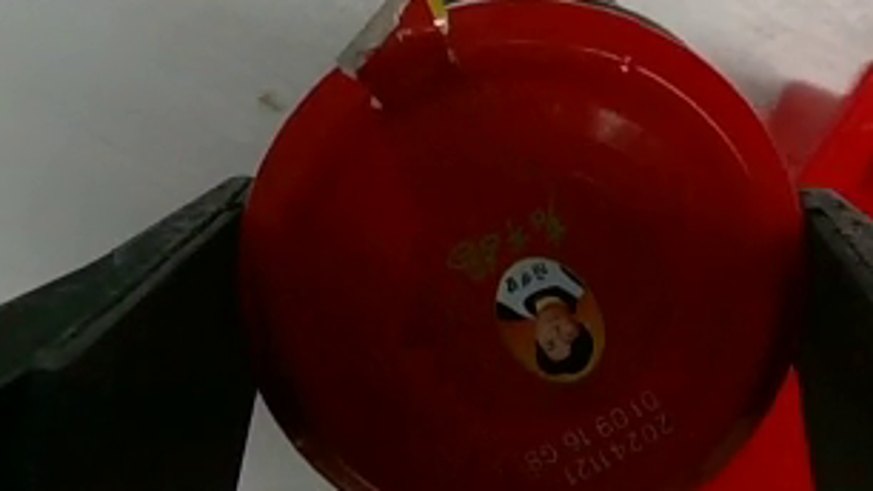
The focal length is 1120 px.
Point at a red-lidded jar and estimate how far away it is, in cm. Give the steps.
Pixel: (520, 246)
Opposite edges: (339, 484), (703, 62)
Span in pixels = √((703 - 339)² + (484 - 62)²) = 557 px
True span ≈ 6.5 cm
Depth = focal length · true span / span in pixels = 1120 · 6.5 / 557 = 13.1 cm
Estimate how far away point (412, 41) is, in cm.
12.3
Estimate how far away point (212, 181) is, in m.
0.293
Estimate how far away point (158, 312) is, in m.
0.107
